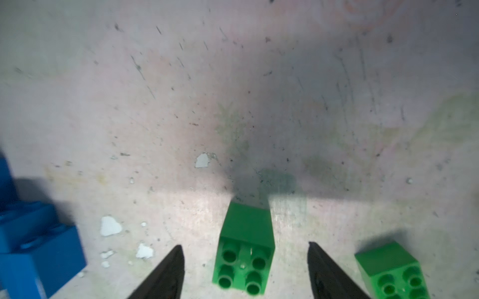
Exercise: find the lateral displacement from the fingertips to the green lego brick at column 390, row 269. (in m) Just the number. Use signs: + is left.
-0.098

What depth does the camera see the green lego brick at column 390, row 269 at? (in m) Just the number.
0.111

